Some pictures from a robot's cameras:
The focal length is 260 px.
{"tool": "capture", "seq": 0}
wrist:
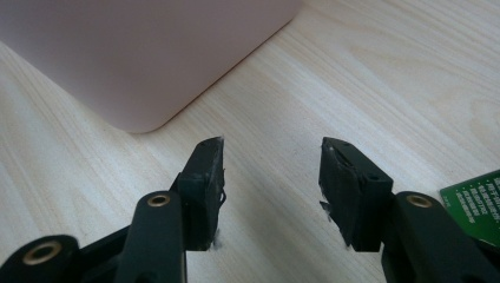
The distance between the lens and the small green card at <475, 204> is one hundred four millimetres.
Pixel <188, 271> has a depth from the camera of one hundred fifteen millimetres.
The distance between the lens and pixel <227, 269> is one hundred fifteen millimetres.
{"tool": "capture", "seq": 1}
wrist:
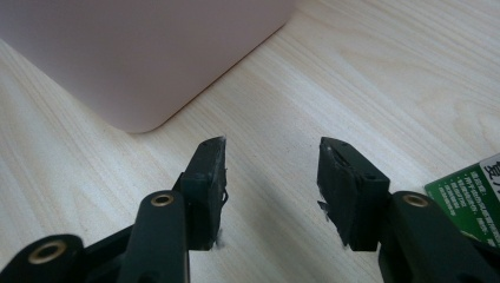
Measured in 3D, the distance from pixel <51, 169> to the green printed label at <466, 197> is two hundred five millimetres.
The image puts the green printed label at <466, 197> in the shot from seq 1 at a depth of one hundred four millimetres.
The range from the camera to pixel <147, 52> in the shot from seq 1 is one hundred seven millimetres.
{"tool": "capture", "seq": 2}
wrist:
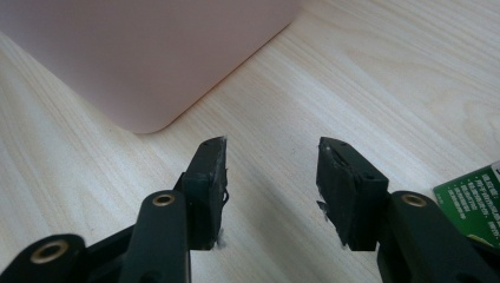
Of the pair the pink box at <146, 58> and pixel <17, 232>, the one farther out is pixel <17, 232>.
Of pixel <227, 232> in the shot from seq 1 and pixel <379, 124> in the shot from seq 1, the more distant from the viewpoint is pixel <379, 124> in the shot from seq 1.
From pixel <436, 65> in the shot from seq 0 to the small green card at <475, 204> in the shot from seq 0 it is ninety millimetres.
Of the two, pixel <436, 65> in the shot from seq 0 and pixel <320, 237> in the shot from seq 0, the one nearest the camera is pixel <320, 237> in the shot from seq 0.
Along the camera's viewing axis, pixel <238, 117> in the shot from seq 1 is one hundred fifty-two millimetres out.
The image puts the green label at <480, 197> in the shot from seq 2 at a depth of one hundred one millimetres.
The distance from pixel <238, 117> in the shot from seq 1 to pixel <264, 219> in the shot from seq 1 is sixty millimetres.
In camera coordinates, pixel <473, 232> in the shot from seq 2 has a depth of one hundred four millimetres.
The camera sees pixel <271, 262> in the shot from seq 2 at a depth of one hundred nineteen millimetres.
